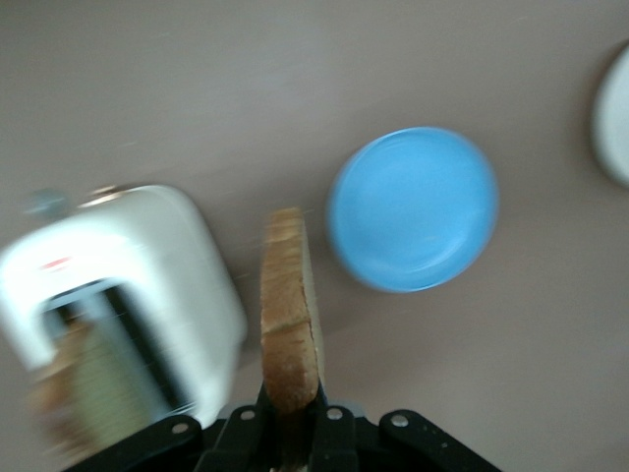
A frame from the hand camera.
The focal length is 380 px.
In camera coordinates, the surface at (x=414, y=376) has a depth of 21.6 inches.
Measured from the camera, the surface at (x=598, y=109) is 18.5 inches away.
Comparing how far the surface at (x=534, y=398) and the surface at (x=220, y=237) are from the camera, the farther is the surface at (x=534, y=398).
